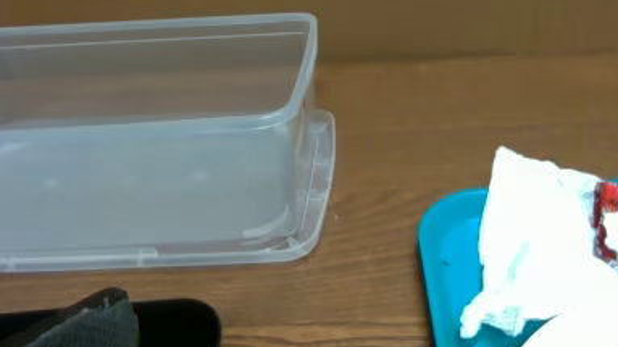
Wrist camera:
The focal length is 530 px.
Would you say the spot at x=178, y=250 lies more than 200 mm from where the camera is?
Yes.
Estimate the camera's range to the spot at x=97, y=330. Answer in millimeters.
91 mm.
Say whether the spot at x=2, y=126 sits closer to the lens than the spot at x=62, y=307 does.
No.
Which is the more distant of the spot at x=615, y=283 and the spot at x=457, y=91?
The spot at x=457, y=91.
